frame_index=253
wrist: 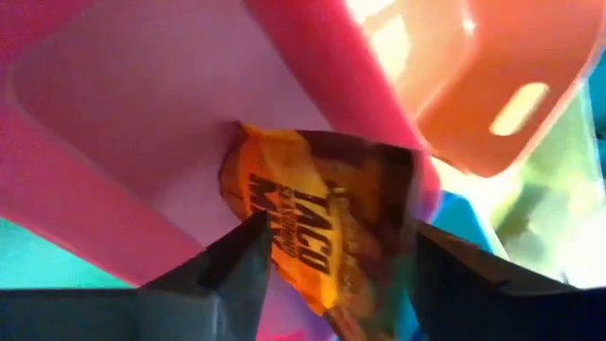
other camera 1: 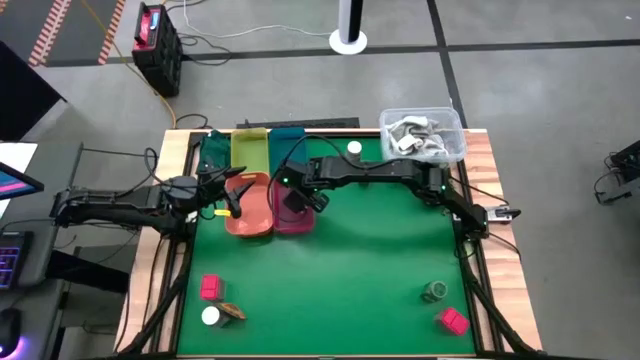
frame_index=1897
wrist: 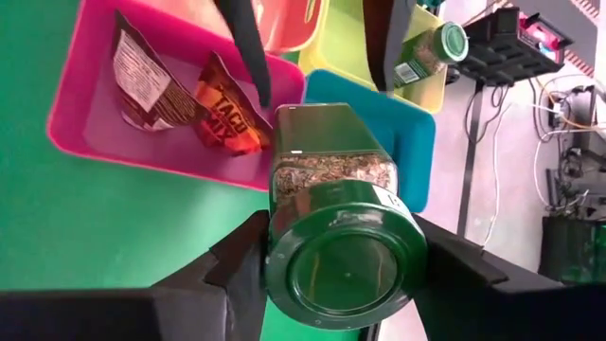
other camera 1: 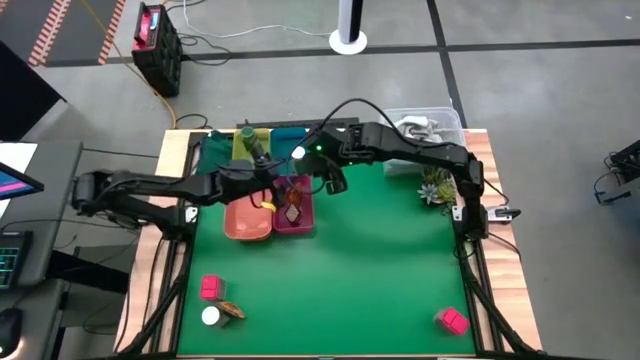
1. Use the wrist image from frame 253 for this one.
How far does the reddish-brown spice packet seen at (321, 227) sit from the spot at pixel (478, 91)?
Approximately 174 mm.
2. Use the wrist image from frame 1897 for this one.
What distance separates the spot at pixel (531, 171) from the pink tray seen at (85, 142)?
They're about 2622 mm apart.
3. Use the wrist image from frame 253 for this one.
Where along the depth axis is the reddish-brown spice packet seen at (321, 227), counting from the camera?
107 mm.
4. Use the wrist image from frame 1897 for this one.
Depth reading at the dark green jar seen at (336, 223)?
Close to 75 mm.
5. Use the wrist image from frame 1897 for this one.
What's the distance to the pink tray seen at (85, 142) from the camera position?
Maybe 267 mm.
